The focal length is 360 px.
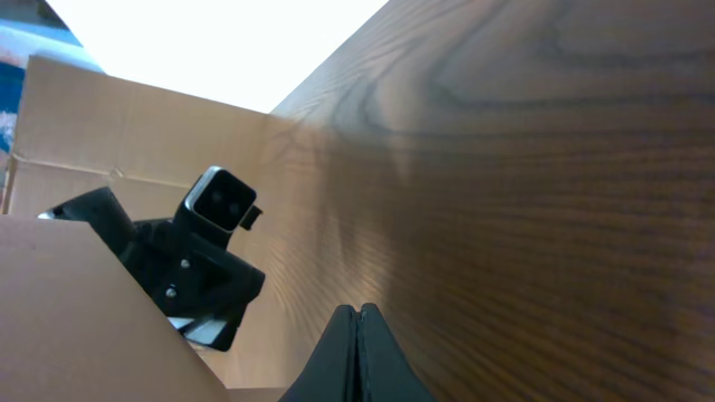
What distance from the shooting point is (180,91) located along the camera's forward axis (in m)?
0.803

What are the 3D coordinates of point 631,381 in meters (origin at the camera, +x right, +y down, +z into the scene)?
(0.089, 0.058, 0.115)

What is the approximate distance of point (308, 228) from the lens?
0.450 meters

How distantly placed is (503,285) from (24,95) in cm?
91.7

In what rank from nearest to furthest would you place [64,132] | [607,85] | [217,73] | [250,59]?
1. [607,85]
2. [250,59]
3. [217,73]
4. [64,132]

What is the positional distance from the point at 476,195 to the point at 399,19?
0.627 feet

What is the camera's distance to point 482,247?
0.600 ft

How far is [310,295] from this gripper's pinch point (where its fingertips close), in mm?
329

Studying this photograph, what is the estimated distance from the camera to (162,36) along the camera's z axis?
21.83 inches

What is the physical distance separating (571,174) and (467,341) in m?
0.094

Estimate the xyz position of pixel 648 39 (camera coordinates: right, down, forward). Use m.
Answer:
(0.103, -0.056, 0.125)

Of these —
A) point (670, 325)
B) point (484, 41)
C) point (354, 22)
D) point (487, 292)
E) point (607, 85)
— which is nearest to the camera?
point (670, 325)

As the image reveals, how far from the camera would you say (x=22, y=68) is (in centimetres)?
69.5

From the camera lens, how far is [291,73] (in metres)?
0.602

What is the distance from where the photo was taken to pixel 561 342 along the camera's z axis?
13.7 centimetres

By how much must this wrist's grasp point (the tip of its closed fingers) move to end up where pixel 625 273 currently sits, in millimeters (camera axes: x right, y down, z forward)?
(92, -10, 27)

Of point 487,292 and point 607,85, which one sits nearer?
point 607,85

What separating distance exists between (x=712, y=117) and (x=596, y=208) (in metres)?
0.042

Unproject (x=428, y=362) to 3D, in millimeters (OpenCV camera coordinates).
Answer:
(42, 93, 206)

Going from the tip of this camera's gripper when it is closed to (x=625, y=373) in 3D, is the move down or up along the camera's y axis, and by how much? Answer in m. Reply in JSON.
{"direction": "down", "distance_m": 0.022}

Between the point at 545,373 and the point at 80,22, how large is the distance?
2.372 feet

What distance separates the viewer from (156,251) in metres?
0.248

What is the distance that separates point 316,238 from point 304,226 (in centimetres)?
5.9

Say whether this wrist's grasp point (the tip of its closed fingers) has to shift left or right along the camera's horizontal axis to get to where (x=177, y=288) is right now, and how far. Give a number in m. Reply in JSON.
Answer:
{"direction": "left", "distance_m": 0.117}

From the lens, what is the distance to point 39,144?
0.707 metres

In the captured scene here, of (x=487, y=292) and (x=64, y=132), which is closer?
(x=487, y=292)
